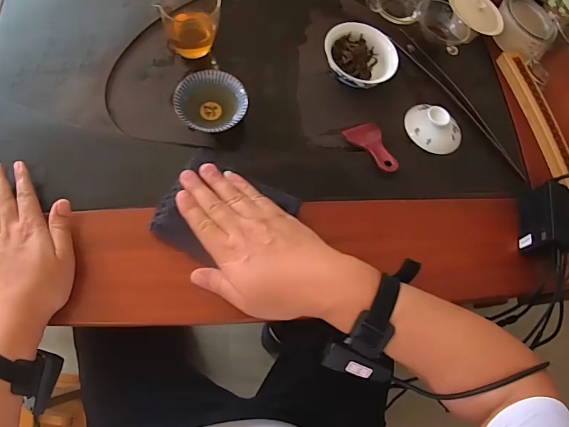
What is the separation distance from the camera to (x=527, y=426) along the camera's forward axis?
28.3cm

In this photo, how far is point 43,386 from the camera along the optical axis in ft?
1.241

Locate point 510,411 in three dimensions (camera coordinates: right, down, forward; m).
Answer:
(0.198, 0.160, 0.308)

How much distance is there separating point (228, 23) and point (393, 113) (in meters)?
0.252

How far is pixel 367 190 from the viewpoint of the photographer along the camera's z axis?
0.502 metres

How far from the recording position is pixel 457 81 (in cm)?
58.2

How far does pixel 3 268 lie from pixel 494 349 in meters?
0.476

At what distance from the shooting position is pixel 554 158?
53.8 centimetres

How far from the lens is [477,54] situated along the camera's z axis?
0.603 metres

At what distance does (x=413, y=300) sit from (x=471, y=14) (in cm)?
43.7

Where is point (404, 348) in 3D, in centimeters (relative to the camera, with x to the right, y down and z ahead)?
(11.1, 11.9, 37.4)

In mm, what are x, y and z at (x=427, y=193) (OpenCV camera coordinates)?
(174, -25, 514)

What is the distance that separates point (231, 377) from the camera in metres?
1.076

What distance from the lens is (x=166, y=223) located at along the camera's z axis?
44.6 cm

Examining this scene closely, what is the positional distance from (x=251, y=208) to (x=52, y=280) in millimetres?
212

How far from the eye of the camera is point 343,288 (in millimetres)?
389
